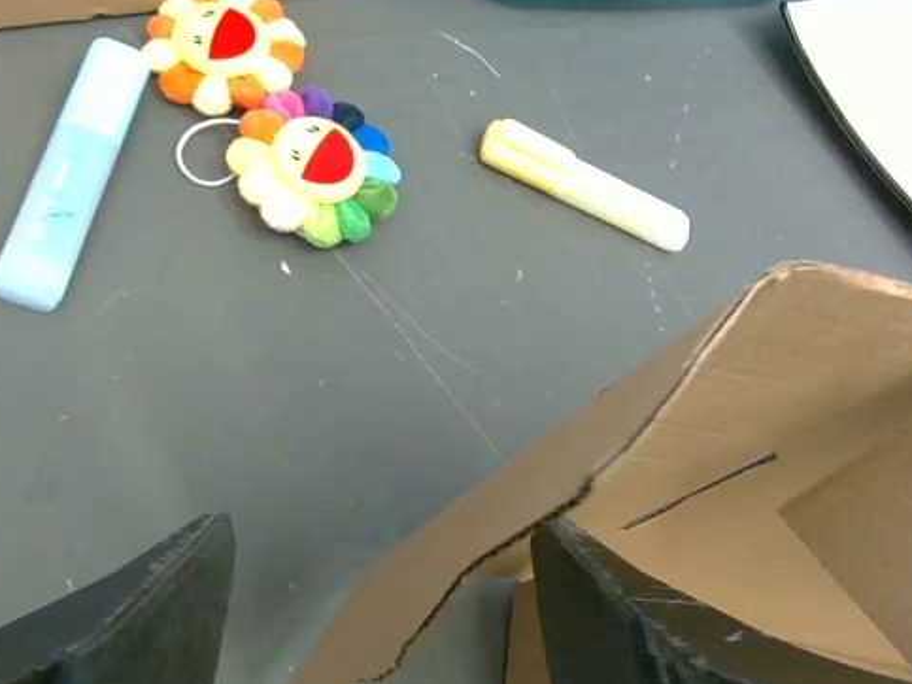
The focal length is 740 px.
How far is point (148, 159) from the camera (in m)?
0.297
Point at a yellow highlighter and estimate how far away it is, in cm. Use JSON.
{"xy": [518, 152], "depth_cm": 35.4}
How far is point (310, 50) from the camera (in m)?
0.348
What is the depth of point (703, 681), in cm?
7.0
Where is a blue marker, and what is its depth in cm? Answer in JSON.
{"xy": [44, 246], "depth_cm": 25.6}
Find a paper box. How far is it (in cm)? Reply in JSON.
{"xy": [714, 469], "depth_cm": 17.9}
